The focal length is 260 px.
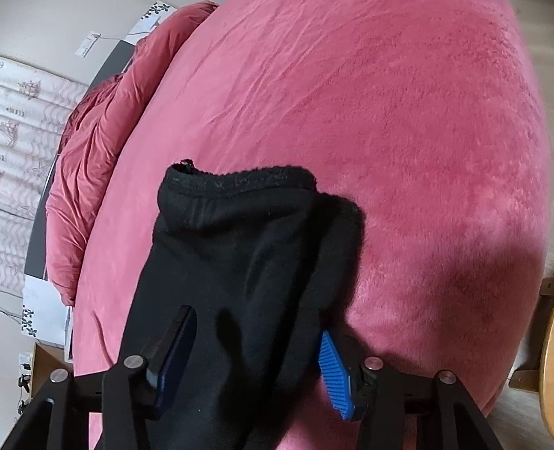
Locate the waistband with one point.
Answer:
(236, 191)

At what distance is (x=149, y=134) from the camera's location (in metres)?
0.543

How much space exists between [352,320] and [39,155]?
2077 millimetres

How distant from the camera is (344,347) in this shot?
0.080 meters

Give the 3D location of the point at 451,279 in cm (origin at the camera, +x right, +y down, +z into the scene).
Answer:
(6.0, 1.7, 7.4)

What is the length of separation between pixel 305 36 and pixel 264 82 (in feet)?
0.205

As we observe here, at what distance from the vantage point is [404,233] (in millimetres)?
93

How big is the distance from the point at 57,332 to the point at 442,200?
236.1 cm

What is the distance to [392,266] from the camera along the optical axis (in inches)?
3.63

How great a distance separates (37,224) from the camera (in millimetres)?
1241

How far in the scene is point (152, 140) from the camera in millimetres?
472

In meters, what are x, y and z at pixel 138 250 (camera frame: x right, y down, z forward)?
(-0.178, 0.032, 0.305)

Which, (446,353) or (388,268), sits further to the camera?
(388,268)

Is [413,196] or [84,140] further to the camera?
[84,140]

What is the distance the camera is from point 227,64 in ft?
1.012

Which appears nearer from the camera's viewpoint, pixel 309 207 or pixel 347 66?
pixel 309 207

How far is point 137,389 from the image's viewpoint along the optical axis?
0.185ft

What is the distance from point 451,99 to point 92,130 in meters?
1.306
